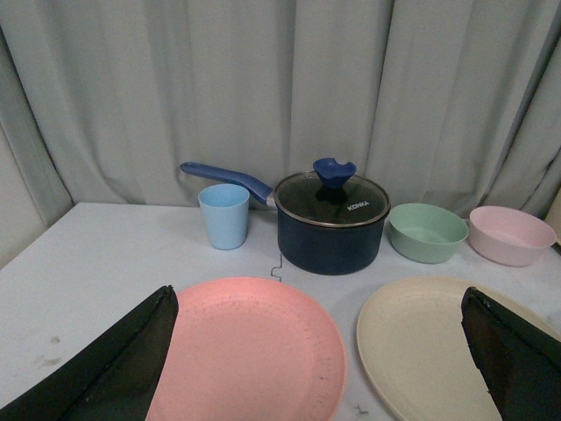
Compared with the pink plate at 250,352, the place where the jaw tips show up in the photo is higher.
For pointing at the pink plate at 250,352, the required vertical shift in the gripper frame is down.
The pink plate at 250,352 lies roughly 0.31 m from the fingertips.
